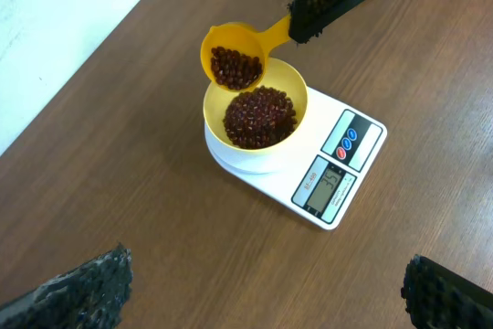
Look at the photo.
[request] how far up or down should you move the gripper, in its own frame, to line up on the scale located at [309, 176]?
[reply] down: 9.9 cm
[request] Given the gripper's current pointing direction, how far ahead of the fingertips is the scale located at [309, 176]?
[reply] around 24.7 cm
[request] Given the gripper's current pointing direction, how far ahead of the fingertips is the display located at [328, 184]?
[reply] around 24.2 cm
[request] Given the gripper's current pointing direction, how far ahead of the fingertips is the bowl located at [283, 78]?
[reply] around 29.5 cm
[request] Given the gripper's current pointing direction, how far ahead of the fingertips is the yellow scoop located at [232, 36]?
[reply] around 22.5 cm
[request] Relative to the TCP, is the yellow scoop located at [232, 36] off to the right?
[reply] no
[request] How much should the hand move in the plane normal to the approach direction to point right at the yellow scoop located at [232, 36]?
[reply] left: 3.7 cm / up: 5.9 cm
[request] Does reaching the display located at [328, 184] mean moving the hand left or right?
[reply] right
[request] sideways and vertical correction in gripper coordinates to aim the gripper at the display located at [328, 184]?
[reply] right: 6.7 cm / down: 10.7 cm
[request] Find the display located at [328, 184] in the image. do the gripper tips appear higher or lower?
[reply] lower
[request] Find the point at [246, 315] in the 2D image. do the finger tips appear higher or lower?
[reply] higher
